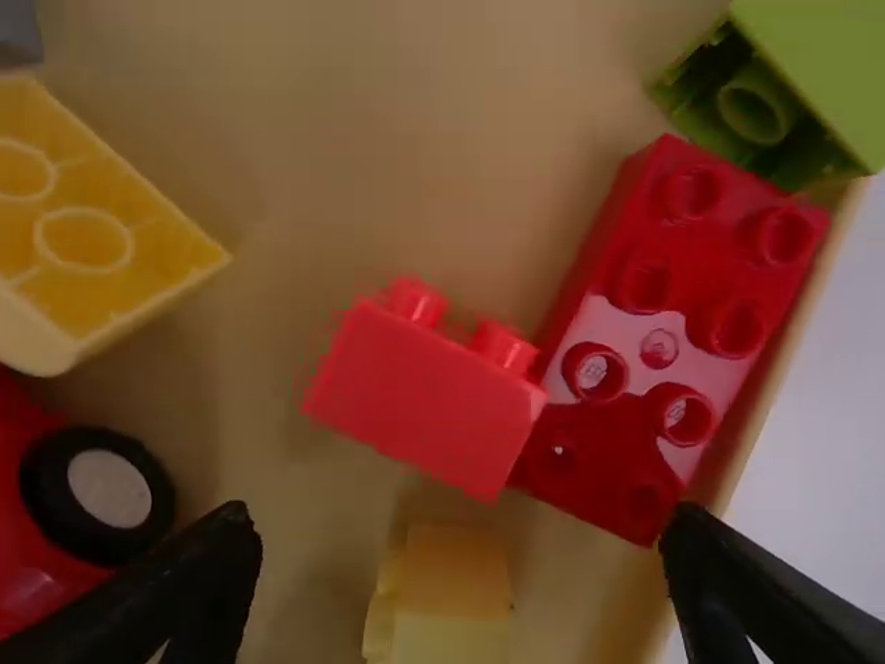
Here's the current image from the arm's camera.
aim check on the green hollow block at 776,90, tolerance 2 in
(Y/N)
N
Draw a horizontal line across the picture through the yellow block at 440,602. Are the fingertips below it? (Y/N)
N
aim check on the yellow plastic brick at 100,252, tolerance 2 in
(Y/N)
N
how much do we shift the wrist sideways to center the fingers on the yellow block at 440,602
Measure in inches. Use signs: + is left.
+0.1
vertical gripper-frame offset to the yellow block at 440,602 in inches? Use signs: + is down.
+0.2
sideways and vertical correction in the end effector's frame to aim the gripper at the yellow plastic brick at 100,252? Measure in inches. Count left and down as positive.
[+2.3, -1.8]
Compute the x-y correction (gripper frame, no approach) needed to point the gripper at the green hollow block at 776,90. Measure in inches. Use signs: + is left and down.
[-2.0, -2.8]
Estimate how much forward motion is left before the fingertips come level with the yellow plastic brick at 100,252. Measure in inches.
0.5
